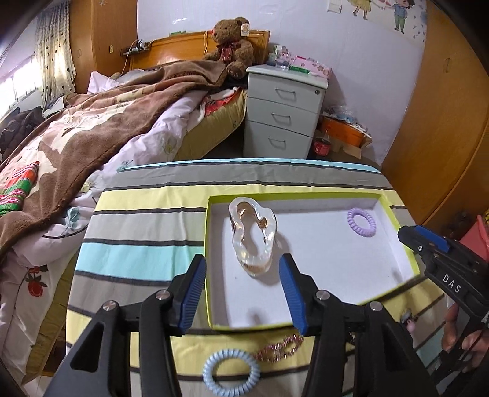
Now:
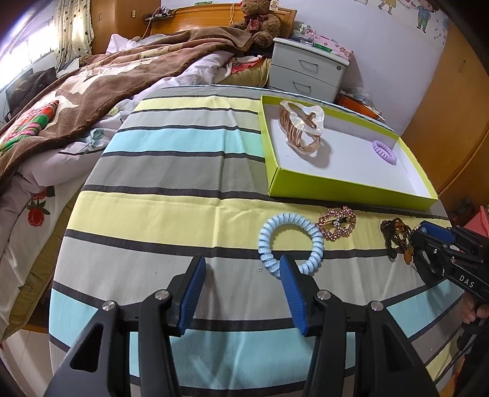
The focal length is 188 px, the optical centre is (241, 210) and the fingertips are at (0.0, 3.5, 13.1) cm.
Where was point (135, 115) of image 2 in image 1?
[96, 218]
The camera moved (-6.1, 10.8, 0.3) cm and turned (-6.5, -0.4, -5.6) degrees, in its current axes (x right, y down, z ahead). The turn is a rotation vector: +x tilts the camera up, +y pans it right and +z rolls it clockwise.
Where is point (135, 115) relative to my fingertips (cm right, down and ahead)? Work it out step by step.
In image 1: (96, 218)
Lens distortion: too large to triangulate
Depth ≈ 22.5 cm
Right of the camera ≈ -16.1 cm
Down from the camera ≈ -14.4 cm
From the fingertips = (right, down, depth) − fingertips = (-16.1, -14.4, 22.5) − (0.0, 3.5, 13.1) = (-16.1, -17.9, 9.4) cm
If I closed now, would that point be between the fingertips? no
